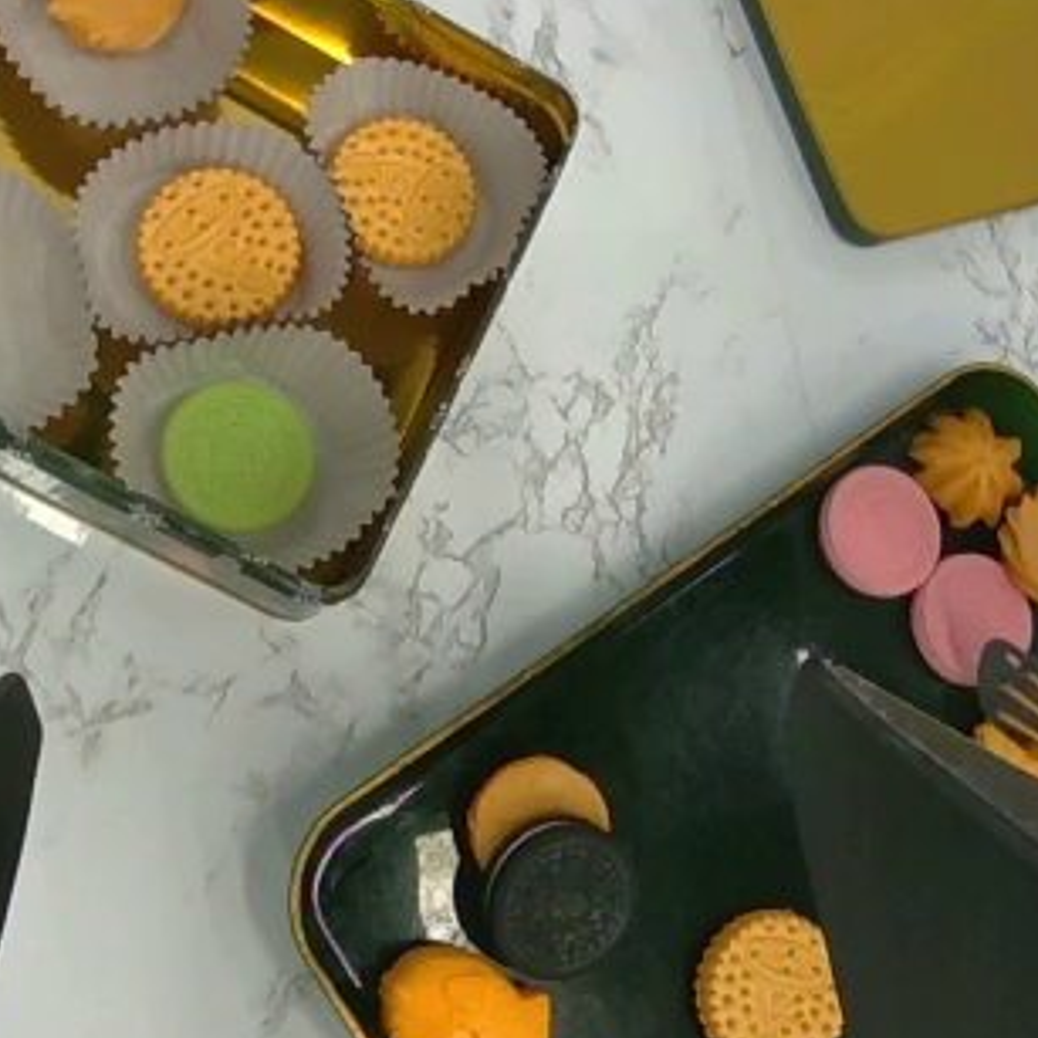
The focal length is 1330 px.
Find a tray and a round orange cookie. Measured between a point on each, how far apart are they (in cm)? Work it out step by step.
Tray: pixel (657, 701), depth ~ 41.6 cm
Round orange cookie: pixel (214, 231), depth ~ 38.4 cm
Difference in the image plane ~ 19.3 cm
Depth difference = 41.6 - 38.4 = 3.2 cm
Distance = sqrt(difference in the image plane**2 + depth difference**2) = sqrt(19.3**2 + 3.2**2) = 19.6 cm
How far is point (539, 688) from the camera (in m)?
0.403
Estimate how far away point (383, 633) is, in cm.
39.8
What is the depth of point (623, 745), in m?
0.409
